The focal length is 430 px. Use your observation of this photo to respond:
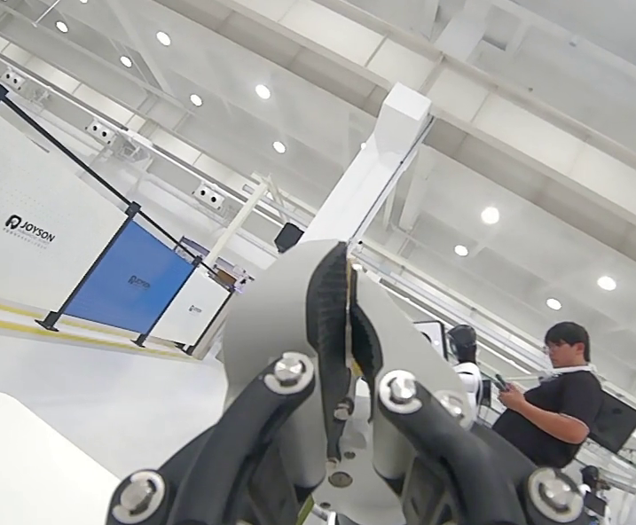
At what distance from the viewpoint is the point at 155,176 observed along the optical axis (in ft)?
22.137

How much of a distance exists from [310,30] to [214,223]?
321.6 cm

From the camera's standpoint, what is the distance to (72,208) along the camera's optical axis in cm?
296.5

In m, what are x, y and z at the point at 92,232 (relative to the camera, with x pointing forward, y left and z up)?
(3.237, 1.636, 0.214)

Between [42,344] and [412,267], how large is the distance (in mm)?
4773

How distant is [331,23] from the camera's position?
4.313m

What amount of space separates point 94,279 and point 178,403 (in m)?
1.187

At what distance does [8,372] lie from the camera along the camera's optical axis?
86.81 inches

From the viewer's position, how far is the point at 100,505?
533 mm

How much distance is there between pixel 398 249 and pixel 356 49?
119.50 inches

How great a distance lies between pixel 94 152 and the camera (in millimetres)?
6676

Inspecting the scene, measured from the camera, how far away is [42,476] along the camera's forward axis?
0.518 metres

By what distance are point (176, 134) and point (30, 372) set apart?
510.5 centimetres

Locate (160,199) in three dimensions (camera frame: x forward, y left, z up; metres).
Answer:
(6.668, 2.355, 0.950)

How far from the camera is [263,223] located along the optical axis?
21.824ft

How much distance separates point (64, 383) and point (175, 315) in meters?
2.242

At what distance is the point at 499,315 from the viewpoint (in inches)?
243.96

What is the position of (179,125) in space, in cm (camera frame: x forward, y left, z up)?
(679.6, 211.4, 209.9)
